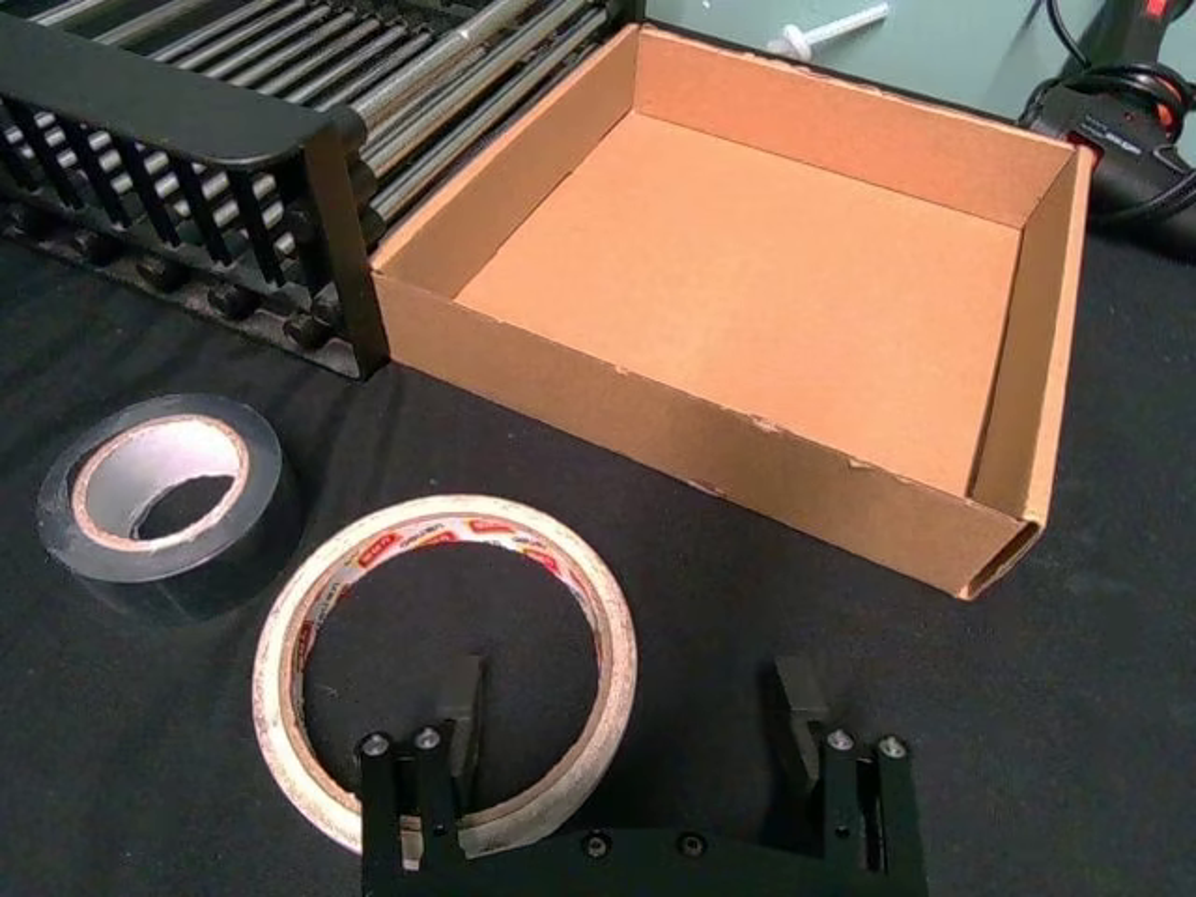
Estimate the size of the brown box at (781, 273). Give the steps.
Real span ≈ 20.2 cm
Edges: (486, 150), (1064, 391)
Span in the image = sqrt((1064 - 486)^2 + (391 - 150)^2) = 626 px
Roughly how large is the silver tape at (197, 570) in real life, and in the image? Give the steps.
Real span ≈ 6.1 cm
Edges: (120, 412), (220, 612)
Span in the image = sqrt((220 - 120)^2 + (612 - 412)^2) = 224 px
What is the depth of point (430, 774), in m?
0.151
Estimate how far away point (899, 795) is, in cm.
14.8
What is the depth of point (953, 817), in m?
0.171
